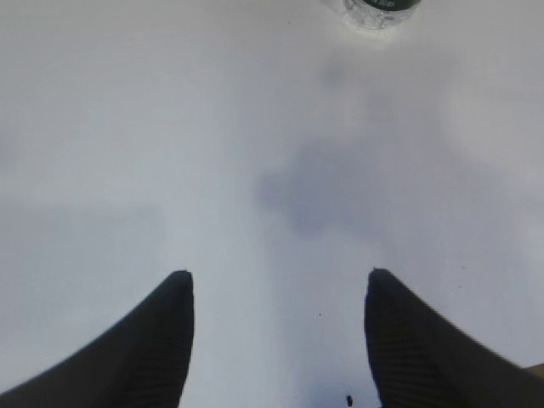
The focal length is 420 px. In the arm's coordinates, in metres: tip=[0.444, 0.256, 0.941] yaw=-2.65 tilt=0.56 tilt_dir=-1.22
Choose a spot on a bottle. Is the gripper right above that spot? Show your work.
Bottle: at (376, 14)
Where the gripper would land: (254, 283)
Error right in the image ≈ 0.084 m
Error up in the image ≈ 0.191 m
Image right, in the arm's axes = (cos(yaw), sin(yaw)) = (cos(-2.65), sin(-2.65)) = (-0.882, -0.472)
Image up, in the arm's axes = (-sin(yaw), cos(yaw)) = (0.472, -0.882)
Move = error right × image right + error up × image up = 0.084 × (-0.882, -0.472) + 0.191 × (0.472, -0.882) = (0.016, -0.208) m
Target = tip + move = (0.444, 0.256) + (0.016, -0.208) = (0.460, 0.048) m
Distance to move = √(0.016² + (-0.208)²) = 0.209 m
Lined up (within 0.02 m)? 0.209 ≥ 0.02, so no
